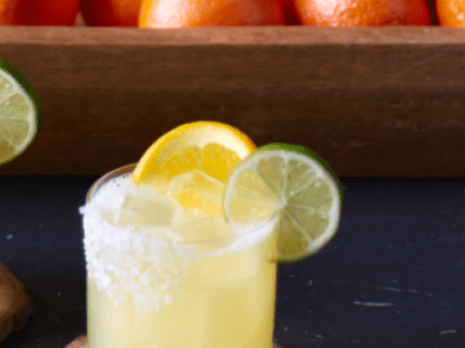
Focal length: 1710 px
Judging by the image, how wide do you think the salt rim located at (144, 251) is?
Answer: 7.2 centimetres
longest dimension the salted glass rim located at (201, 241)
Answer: 7.0 centimetres
